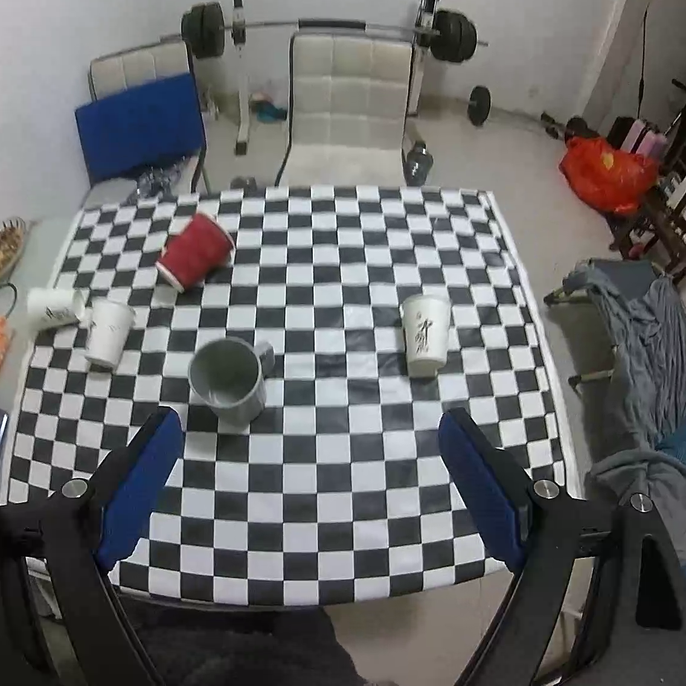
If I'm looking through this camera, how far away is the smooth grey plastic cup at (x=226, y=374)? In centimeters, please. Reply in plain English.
The smooth grey plastic cup at (x=226, y=374) appears at a camera distance of 45.1 centimeters.
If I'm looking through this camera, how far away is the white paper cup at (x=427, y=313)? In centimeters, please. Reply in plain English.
The white paper cup at (x=427, y=313) appears at a camera distance of 49.0 centimeters.
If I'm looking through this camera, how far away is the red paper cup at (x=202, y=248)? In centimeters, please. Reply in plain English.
The red paper cup at (x=202, y=248) appears at a camera distance of 54.9 centimeters.
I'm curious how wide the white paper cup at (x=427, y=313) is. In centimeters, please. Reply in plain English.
The estimated width of the white paper cup at (x=427, y=313) is 6.0 centimeters.
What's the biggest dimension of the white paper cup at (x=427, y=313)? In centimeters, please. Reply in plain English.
From one end to the other, the white paper cup at (x=427, y=313) is roughly 11.6 centimeters.
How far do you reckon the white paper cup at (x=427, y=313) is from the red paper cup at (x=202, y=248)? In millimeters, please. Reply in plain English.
Between the white paper cup at (x=427, y=313) and the red paper cup at (x=202, y=248), the distance is 342 millimeters.
